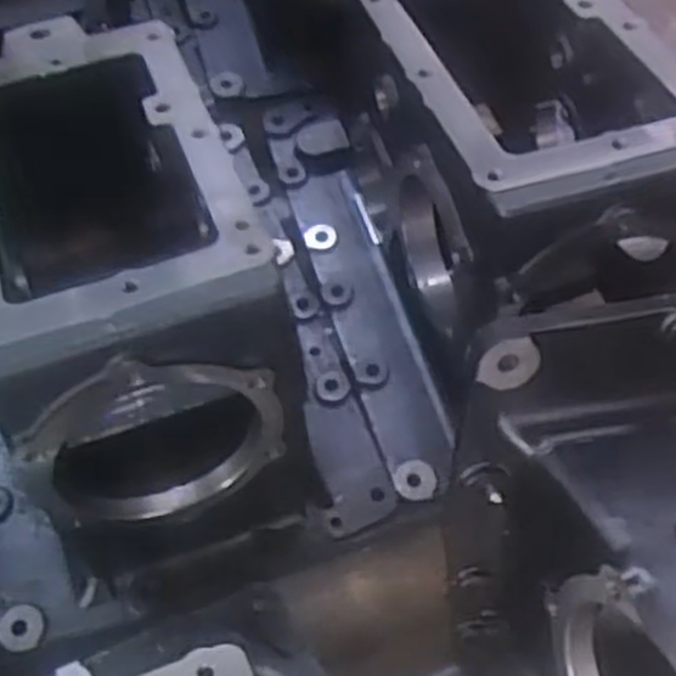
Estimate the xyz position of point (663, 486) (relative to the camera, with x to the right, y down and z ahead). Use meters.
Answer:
(0.159, 0.073, 0.455)

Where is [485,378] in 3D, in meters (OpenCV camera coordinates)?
(0.071, 0.020, 0.447)

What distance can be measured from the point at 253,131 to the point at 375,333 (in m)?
0.222

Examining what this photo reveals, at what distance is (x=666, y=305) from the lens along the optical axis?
447mm

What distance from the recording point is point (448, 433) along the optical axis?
68.1 centimetres

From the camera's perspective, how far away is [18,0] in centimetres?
88.4

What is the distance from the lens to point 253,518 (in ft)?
2.084

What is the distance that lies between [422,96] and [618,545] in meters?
0.302

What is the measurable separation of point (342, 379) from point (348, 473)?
0.076m

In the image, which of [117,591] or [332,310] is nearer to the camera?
[117,591]

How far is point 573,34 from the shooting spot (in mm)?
648

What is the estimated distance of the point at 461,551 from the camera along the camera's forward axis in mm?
529

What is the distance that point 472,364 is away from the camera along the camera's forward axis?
0.448 metres

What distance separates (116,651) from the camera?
603 millimetres

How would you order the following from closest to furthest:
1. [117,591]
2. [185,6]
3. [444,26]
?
[117,591], [444,26], [185,6]

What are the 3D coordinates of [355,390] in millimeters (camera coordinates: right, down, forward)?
(13, 40, 698)

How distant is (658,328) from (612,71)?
276mm

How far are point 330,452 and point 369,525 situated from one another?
0.196 ft

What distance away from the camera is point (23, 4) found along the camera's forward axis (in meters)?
0.885

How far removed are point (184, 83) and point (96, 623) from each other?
359mm

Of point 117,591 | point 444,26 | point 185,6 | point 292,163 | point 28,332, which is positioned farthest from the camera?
point 185,6

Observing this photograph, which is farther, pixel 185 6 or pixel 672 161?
pixel 185 6

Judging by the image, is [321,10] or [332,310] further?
[321,10]
